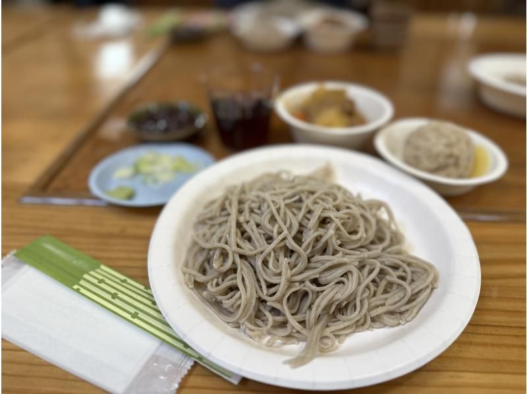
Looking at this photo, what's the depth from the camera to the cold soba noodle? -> 35.7 centimetres or so.
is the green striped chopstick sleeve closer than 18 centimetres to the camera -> no
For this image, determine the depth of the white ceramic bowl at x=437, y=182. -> Approximately 42.5 centimetres.
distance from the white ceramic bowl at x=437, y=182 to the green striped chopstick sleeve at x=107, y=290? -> Just about 27.8 centimetres.
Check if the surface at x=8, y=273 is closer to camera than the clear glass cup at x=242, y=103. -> yes
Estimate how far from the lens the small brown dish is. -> I'd estimate 53.0 centimetres.
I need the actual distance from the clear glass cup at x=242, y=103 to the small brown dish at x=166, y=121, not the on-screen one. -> I'd say 9.0 centimetres.
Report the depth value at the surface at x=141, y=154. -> 49.8 centimetres.
